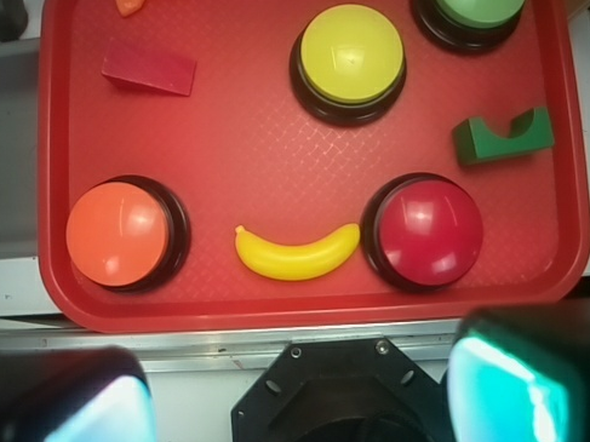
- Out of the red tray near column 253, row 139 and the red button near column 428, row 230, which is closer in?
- The closer one is the red button.
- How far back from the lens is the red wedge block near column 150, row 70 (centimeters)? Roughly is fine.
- 30 cm from the camera.
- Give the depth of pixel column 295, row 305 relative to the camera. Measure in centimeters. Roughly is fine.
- Estimated at 28 cm.
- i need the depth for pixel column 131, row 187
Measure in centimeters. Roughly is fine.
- Looks like 27 cm.
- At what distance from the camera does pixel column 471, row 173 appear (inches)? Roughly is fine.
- The camera is 12 in from pixel column 471, row 173.
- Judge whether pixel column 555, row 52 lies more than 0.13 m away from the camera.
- Yep
